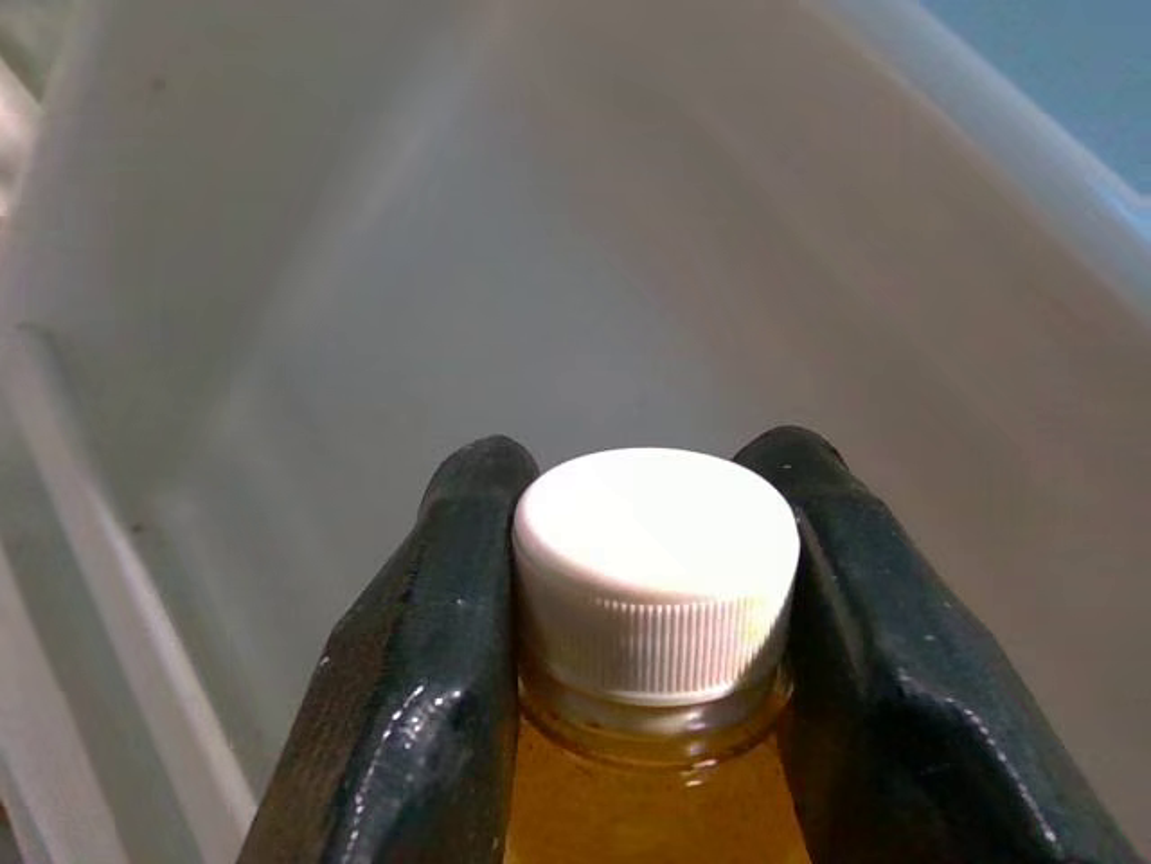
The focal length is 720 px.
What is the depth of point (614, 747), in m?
0.07
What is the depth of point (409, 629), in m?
0.06
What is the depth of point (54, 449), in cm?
19.4
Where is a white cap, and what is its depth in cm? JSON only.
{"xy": [657, 557], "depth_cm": 6.5}
